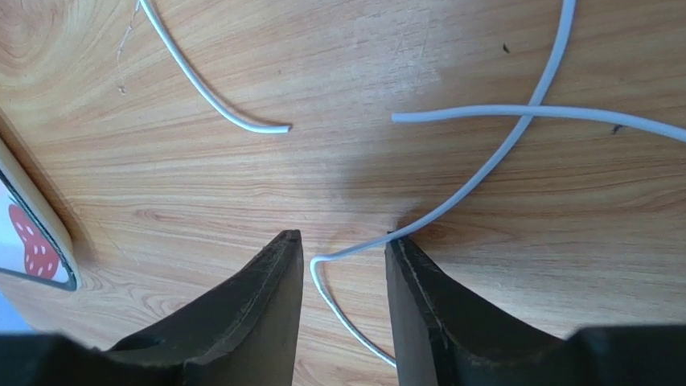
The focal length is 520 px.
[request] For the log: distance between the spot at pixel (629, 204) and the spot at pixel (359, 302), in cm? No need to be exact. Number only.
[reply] 10
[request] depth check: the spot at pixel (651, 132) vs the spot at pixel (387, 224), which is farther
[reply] spot at pixel (387, 224)
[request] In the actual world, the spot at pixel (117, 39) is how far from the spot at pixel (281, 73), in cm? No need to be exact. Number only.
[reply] 7
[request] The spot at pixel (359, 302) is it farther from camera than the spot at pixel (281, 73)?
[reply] Yes
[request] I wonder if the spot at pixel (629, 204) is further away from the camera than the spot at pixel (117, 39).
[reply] No
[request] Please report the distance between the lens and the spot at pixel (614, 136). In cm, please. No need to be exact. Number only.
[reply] 10
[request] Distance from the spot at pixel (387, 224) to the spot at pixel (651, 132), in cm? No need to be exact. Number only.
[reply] 7
